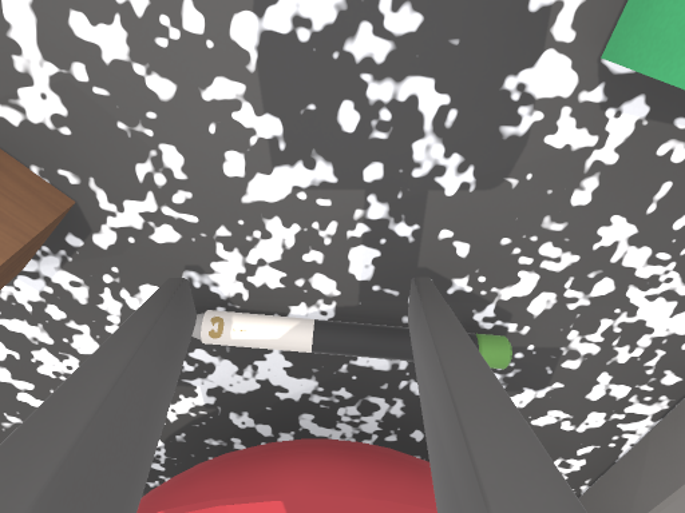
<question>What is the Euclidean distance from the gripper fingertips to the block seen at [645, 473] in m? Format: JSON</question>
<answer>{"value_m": 0.135}</answer>
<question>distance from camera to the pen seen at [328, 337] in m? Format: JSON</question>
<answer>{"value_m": 0.119}</answer>
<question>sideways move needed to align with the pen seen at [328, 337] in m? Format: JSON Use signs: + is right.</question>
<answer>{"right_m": 0.007}</answer>
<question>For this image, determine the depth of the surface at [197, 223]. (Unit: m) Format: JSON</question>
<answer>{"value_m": 0.110}</answer>
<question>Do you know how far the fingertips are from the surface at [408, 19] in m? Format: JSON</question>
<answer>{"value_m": 0.068}</answer>
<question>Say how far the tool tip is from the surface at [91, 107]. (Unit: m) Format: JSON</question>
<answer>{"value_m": 0.064}</answer>
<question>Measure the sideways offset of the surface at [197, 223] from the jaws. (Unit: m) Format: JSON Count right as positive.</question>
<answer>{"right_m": -0.026}</answer>
